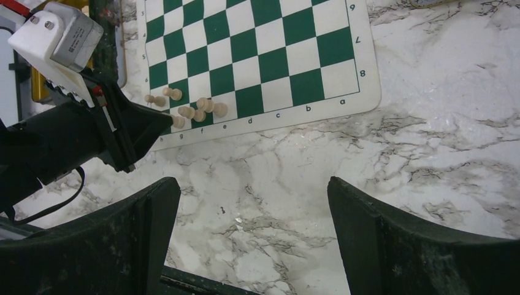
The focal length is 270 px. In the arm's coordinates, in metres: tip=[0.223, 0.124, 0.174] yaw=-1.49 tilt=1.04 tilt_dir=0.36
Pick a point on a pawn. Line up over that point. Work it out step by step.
Pawn: at (159, 101)
Where the gripper would land: (320, 180)
Error right in the image: about -0.227 m
Error up in the image: about 0.115 m
Image right, in the arm's axes = (cos(yaw), sin(yaw)) = (cos(-1.49), sin(-1.49)) = (0.081, -0.997)
Image up, in the arm's axes = (-sin(yaw), cos(yaw)) = (0.997, 0.081)
Move = error right * image right + error up * image up = -0.227 * (0.081, -0.997) + 0.115 * (0.997, 0.081) = (0.096, 0.236) m
Goal = tip + move = (0.223, 0.124) + (0.096, 0.236) = (0.319, 0.360) m
Length of the move = sqrt(0.096^2 + 0.236^2) = 0.255 m
Lined up to begin with (within 0.02 m)? 0.255 >= 0.02, so no
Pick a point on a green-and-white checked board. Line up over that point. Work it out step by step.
Green-and-white checked board: at (273, 56)
Where the gripper would land: (320, 180)
Error right in the image: about -0.049 m
Error up in the image: about 0.148 m
Image right, in the arm's axes = (cos(yaw), sin(yaw)) = (cos(-1.49), sin(-1.49)) = (0.081, -0.997)
Image up, in the arm's axes = (-sin(yaw), cos(yaw)) = (0.997, 0.081)
Move = error right * image right + error up * image up = -0.049 * (0.081, -0.997) + 0.148 * (0.997, 0.081) = (0.144, 0.061) m
Goal = tip + move = (0.223, 0.124) + (0.144, 0.061) = (0.367, 0.185) m
Length of the move = sqrt(0.144^2 + 0.061^2) = 0.156 m
Lined up to begin with (within 0.02 m)? 0.156 >= 0.02, so no
